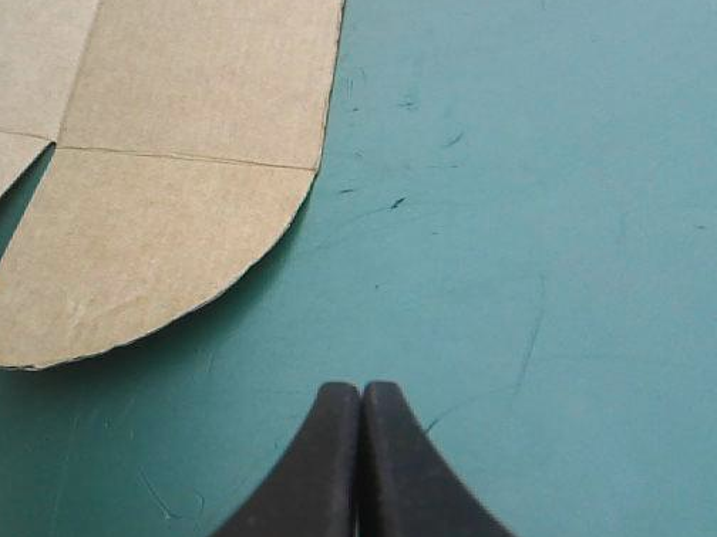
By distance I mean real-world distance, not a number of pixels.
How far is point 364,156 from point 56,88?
10.8 cm

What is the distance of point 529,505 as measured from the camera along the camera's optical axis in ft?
0.60

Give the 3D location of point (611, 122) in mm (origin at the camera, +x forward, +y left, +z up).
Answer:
(207, -74, 43)

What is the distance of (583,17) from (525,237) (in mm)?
68

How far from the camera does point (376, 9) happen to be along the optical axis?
0.727 feet

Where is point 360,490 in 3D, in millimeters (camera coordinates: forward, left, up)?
(103, 0, -32)

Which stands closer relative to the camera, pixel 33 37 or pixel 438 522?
pixel 438 522

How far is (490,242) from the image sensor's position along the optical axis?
0.21 metres

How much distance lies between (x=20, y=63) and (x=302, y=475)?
0.21m

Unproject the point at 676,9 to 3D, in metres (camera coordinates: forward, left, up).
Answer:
(0.204, -0.092, 0.075)

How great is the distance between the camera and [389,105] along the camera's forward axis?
220mm

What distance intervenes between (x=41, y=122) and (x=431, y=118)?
129 mm

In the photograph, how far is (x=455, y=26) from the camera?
0.22 metres

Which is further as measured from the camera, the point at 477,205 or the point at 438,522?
the point at 477,205

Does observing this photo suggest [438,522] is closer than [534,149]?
Yes

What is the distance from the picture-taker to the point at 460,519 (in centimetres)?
7.9

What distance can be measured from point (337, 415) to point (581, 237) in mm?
126

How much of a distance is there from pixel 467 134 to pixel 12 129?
14.9 cm

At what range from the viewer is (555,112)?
0.688 feet

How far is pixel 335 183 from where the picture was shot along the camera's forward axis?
220 millimetres

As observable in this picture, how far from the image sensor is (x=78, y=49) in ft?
0.78
